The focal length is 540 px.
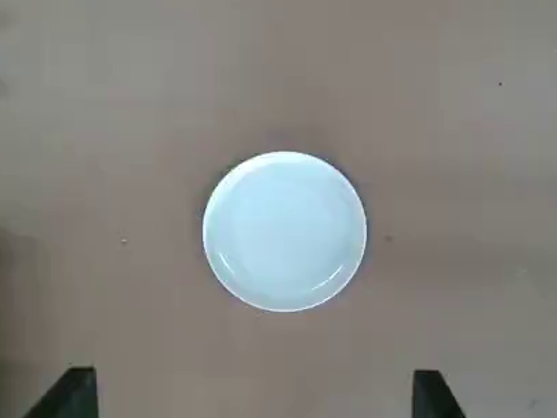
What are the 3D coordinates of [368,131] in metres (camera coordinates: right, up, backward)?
(0.102, 0.088, -0.605)

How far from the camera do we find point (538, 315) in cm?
64.4

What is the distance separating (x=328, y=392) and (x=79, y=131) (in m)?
0.43

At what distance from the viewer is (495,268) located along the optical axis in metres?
0.63

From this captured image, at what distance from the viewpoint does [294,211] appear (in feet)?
2.00

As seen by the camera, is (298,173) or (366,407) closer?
(298,173)

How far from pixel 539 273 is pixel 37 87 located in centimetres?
62.1

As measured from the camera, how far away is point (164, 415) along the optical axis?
0.67m

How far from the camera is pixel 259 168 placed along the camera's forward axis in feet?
1.97

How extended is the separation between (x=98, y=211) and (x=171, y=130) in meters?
0.13

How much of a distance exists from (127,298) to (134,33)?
0.30 m

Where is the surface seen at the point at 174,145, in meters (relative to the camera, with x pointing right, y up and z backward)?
(-0.118, 0.072, -0.608)

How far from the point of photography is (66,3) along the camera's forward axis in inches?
22.88

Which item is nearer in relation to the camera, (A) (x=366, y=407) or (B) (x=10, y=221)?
(B) (x=10, y=221)

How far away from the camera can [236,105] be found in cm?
60.0

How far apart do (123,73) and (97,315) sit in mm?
285

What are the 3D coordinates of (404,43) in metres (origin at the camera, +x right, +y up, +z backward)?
(0.140, 0.183, -0.588)

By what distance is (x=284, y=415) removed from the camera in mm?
668

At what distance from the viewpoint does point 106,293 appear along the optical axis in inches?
25.16

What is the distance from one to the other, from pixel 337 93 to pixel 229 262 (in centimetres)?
22.8
